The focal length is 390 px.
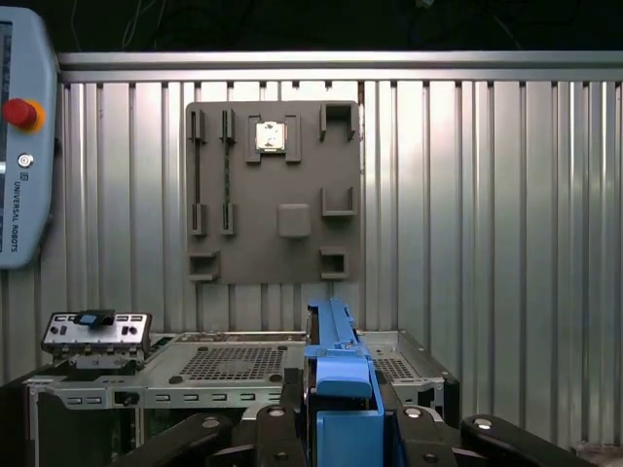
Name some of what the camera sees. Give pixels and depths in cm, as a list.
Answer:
- disk [336,365]: 12.9 cm

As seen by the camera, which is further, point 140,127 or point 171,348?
point 140,127

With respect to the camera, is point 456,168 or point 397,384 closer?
point 397,384

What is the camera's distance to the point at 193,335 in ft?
1.468

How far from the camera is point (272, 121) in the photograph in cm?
44.8

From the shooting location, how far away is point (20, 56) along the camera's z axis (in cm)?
42.6

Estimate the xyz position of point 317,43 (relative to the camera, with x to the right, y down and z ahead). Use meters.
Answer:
(0.020, -0.638, 1.250)

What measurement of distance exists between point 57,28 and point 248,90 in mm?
1208

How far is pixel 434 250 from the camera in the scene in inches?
18.33

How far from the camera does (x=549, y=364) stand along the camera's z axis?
0.467 metres

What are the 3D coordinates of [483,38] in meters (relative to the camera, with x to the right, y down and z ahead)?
(0.564, -0.658, 1.251)

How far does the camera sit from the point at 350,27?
1248 millimetres

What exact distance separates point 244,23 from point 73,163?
1.000 metres

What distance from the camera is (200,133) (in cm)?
43.5

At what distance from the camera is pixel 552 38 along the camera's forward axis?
1.254 m

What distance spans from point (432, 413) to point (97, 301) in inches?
17.88

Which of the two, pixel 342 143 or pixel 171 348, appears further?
pixel 342 143

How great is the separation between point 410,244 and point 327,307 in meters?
0.272
